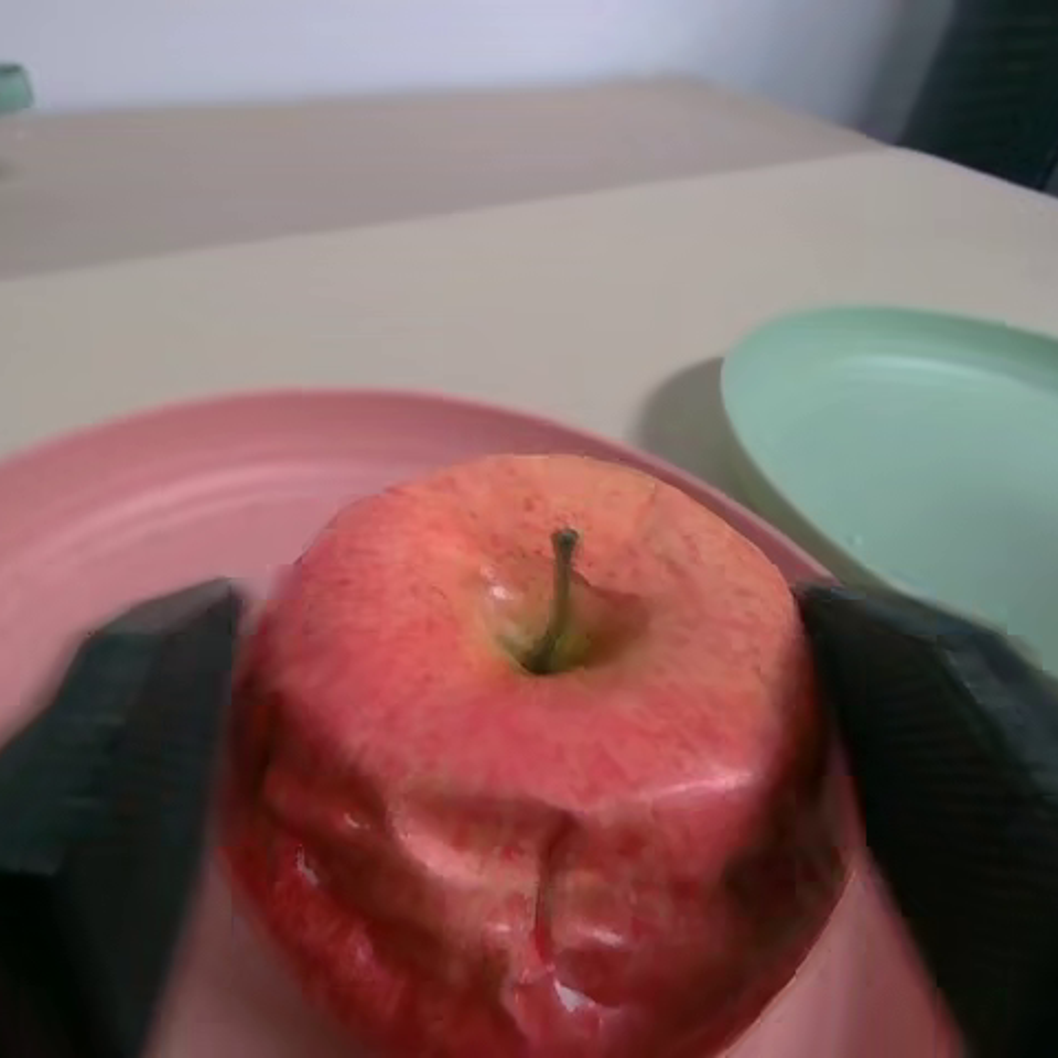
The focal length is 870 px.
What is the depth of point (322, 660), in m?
0.088
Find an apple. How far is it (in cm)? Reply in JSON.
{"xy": [527, 825], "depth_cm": 7.3}
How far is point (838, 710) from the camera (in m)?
0.090
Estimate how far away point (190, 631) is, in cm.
8.6
